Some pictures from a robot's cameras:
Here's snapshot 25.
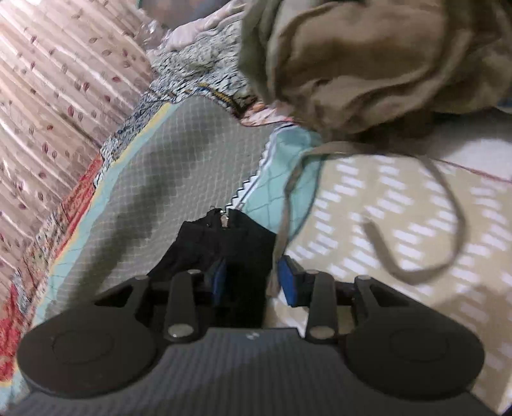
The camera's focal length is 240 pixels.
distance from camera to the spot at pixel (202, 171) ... 26.6 cm
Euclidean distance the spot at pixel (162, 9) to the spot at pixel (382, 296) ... 96.7 cm
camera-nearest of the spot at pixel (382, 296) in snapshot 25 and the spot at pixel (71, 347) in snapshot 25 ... the spot at pixel (71, 347) in snapshot 25
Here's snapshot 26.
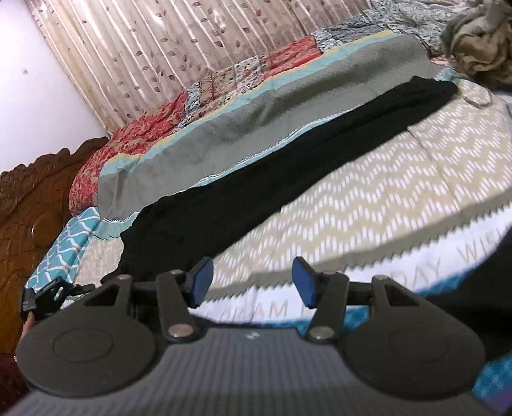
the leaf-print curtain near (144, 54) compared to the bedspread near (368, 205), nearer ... the bedspread
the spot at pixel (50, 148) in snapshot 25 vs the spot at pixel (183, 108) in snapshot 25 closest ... the spot at pixel (183, 108) in snapshot 25
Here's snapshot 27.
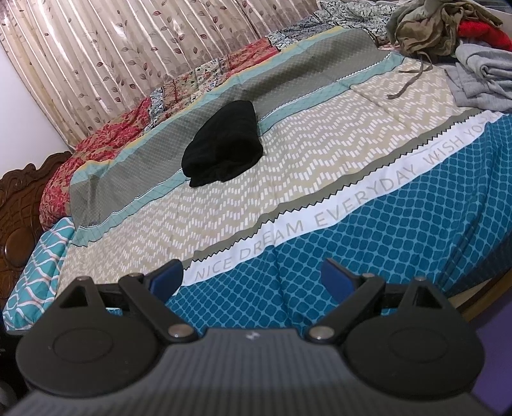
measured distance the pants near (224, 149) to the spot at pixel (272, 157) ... 9.9 cm
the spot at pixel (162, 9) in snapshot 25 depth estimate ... 58.8 cm
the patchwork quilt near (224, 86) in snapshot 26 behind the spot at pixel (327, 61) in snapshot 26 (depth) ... 42.4 cm
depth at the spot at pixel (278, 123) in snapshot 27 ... 46.6 cm
